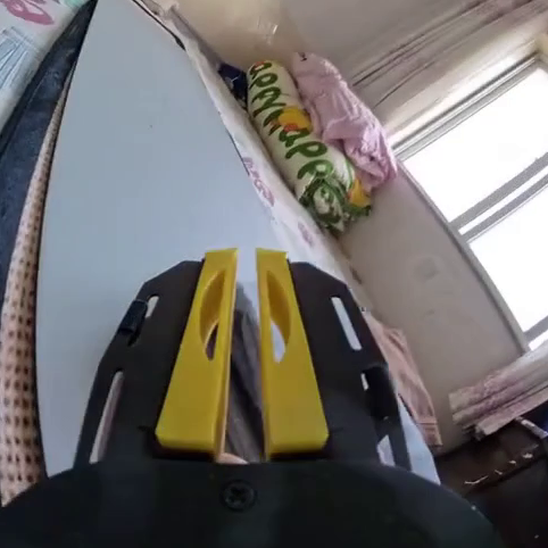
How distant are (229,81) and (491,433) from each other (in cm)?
233.8

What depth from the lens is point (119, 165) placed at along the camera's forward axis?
0.322m

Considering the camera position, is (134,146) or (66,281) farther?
(134,146)

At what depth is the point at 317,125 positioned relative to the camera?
1.513 meters

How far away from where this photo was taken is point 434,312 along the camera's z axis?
1590 mm

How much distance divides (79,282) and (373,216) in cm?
189.4

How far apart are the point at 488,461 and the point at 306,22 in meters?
2.794

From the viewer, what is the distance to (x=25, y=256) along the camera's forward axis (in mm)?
177

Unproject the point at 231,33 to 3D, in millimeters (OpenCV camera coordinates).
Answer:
(-267, -1633, 1781)

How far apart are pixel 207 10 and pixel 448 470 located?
9.095 feet

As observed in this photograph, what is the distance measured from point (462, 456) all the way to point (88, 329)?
1.490 metres

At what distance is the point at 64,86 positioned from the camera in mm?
296

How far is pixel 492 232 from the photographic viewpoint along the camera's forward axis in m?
1.747

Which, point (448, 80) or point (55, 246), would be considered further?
point (448, 80)

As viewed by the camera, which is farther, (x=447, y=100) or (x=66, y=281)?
(x=447, y=100)

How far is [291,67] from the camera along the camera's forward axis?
181.9cm

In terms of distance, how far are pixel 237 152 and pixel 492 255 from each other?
1.714m

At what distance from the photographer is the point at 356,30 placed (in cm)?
206.6

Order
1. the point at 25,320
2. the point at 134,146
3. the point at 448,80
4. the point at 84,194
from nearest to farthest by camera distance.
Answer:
the point at 25,320
the point at 84,194
the point at 134,146
the point at 448,80

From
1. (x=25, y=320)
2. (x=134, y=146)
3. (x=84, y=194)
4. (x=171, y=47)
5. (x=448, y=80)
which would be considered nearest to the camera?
(x=25, y=320)

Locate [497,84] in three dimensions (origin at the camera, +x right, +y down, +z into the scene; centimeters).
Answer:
(175.5, -138.7, 183.7)

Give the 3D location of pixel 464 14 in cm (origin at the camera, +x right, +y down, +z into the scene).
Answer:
(155.0, -195.9, 171.4)

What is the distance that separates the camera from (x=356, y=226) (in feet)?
6.389
